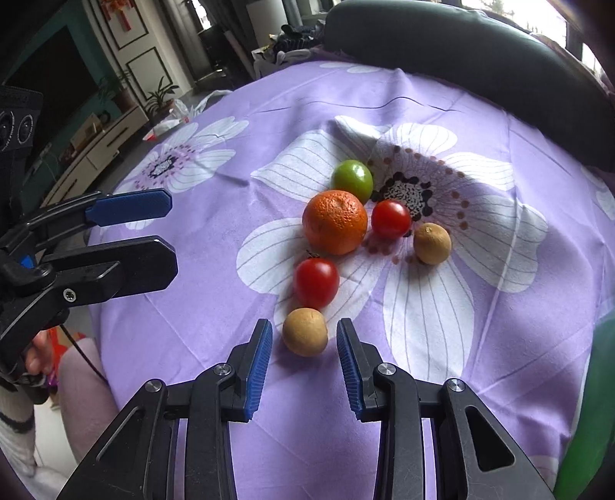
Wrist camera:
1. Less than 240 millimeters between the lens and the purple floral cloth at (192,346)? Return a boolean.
true
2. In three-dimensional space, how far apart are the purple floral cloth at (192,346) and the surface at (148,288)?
about 69 millimeters
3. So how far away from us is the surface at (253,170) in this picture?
about 191 millimeters
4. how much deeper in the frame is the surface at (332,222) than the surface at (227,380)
about 65 millimeters
